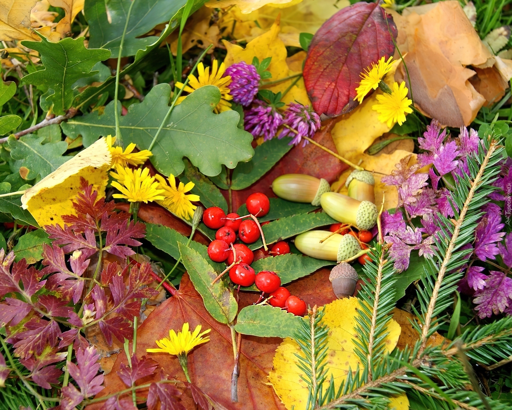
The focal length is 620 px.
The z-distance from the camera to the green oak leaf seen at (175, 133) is 31.1 cm.
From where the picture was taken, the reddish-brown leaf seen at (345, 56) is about 32.1 cm away.
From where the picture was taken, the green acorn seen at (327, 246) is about 31.2 cm away.
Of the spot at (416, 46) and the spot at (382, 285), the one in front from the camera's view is the spot at (382, 285).
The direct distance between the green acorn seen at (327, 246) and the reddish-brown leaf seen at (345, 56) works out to 9.8 cm.
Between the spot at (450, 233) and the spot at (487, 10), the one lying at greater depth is the spot at (487, 10).
